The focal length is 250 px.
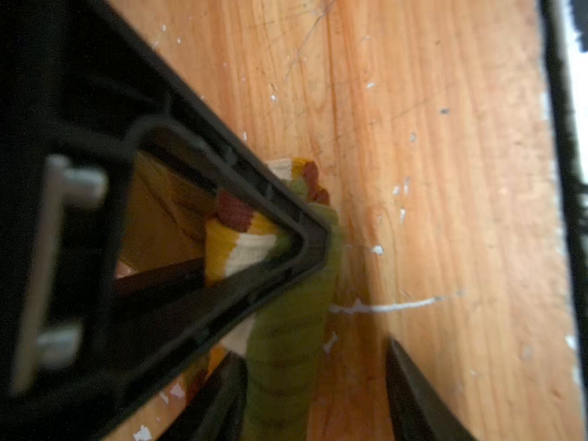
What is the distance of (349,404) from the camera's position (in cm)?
10.8

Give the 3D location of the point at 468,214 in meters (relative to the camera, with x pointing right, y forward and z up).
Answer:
(0.061, 0.081, 0.002)

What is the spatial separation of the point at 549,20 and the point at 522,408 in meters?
0.118

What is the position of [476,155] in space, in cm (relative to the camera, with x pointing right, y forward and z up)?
(6.2, 7.9, 2.1)

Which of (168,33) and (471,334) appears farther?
(168,33)

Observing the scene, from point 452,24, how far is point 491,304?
0.090 metres

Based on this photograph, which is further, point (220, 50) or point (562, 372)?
point (220, 50)

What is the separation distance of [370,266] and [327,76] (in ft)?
0.248

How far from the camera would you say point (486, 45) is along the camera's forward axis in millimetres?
75

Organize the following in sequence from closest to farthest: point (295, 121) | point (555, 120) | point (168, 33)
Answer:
point (555, 120), point (295, 121), point (168, 33)

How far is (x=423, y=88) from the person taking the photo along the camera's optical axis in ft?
0.278

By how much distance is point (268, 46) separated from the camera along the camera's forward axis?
0.370ft

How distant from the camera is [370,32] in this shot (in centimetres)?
9.1

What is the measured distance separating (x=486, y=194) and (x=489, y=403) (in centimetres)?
6.8

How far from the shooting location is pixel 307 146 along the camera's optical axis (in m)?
0.108

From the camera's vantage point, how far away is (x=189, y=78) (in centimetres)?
13.7

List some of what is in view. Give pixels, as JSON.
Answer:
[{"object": "olive green sock", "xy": [291, 335]}]

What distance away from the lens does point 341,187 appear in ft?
0.333
